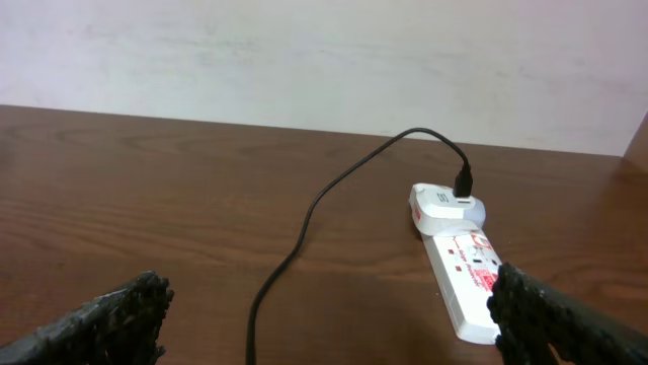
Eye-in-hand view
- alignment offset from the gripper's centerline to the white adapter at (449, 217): Right 125 mm, down 96 mm.
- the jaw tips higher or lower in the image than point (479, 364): Higher.
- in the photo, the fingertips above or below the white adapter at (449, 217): Below.
